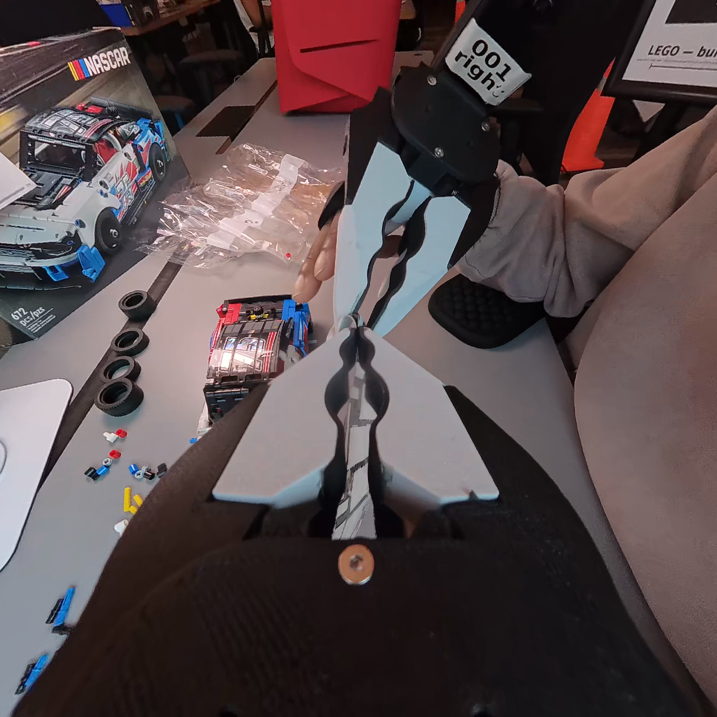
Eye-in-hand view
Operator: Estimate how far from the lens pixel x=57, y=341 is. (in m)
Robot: I'd say 0.436 meters.
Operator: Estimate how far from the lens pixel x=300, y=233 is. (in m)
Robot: I'd say 0.509 meters.
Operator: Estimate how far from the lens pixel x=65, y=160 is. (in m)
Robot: I'd say 0.410 meters.
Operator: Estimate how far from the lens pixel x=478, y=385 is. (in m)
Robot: I'd say 0.363 meters.
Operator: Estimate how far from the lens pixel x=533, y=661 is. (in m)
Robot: I'd say 0.041 meters.
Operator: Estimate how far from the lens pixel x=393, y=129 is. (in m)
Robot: I'd say 0.161 meters.
